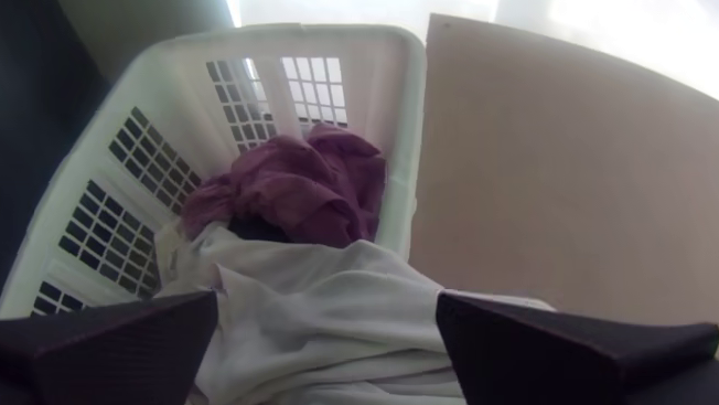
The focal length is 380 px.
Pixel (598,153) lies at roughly 12.8 in from the camera.
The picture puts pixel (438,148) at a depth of 13.1 in.
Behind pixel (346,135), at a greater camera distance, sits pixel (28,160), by 7.5 in.
